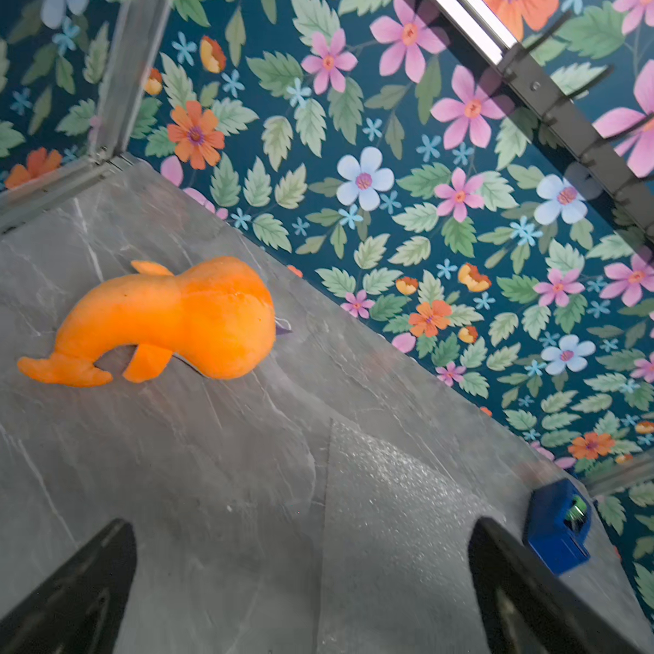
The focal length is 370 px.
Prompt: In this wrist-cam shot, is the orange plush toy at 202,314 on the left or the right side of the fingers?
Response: Looks like left.

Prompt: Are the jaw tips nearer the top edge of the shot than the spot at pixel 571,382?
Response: No.

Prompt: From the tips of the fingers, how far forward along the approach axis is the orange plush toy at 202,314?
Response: 24.7cm forward.

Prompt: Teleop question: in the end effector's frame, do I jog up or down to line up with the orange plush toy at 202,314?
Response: Move the gripper down.

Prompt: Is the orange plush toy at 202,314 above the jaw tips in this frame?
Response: Yes.

